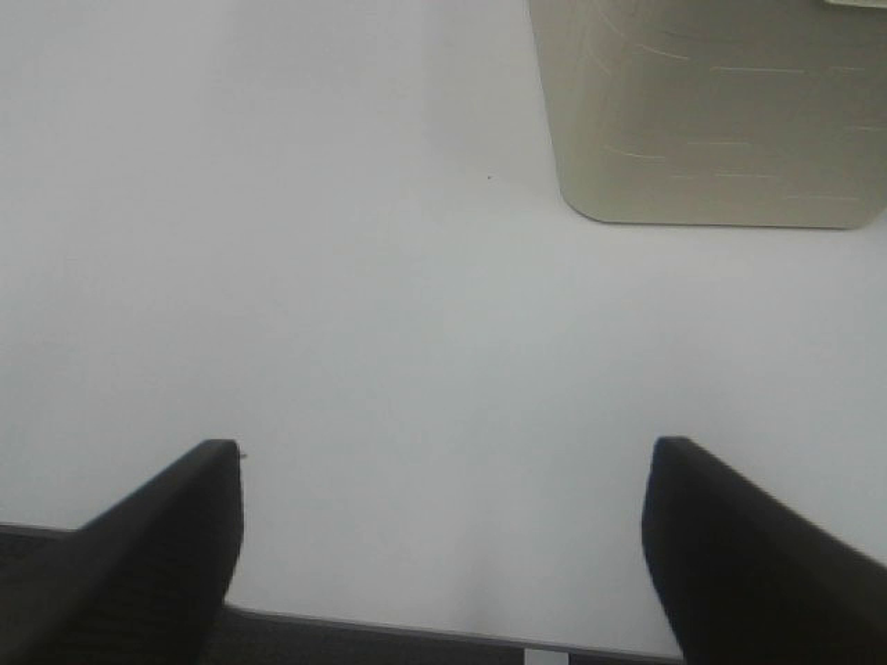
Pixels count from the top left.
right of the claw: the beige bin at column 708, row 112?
yes
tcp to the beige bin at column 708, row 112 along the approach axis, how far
27 centimeters
